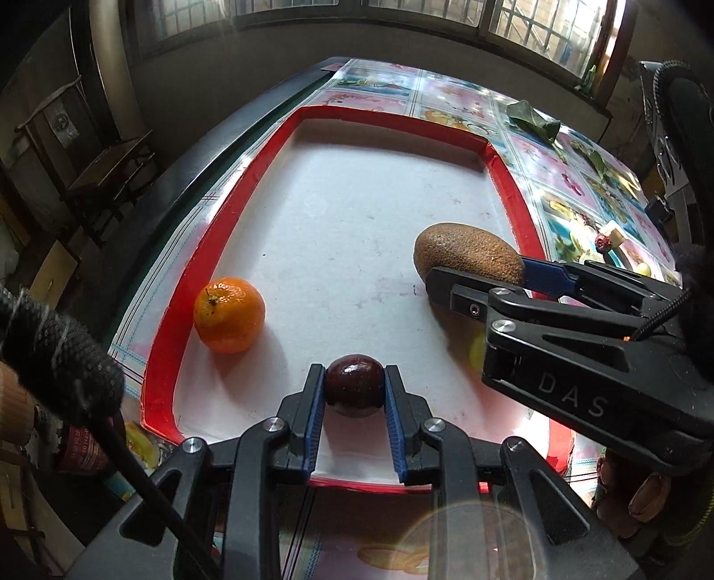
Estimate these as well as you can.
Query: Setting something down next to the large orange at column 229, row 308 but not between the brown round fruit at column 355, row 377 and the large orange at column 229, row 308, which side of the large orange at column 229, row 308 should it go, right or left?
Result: left
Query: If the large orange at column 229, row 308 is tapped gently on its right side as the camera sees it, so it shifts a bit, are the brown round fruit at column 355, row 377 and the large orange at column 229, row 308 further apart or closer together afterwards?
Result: further apart
